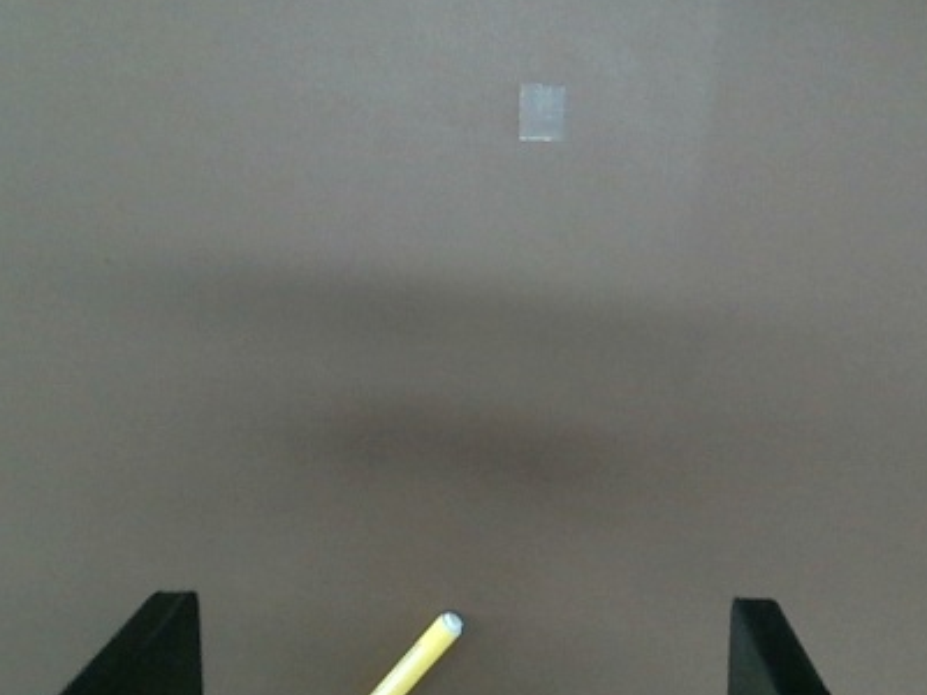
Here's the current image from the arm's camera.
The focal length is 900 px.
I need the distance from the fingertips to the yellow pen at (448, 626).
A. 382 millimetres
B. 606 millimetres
A
